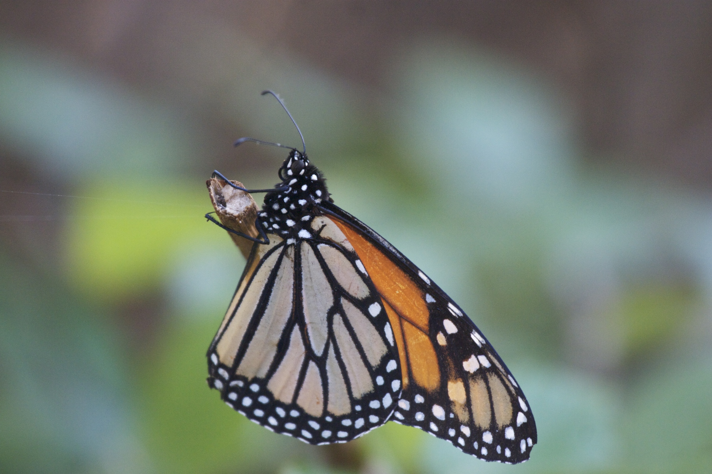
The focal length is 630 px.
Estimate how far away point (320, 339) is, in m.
0.093
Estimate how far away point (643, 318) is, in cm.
13.3
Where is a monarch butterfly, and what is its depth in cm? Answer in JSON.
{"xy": [354, 332], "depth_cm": 9.2}
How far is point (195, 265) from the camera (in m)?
0.104
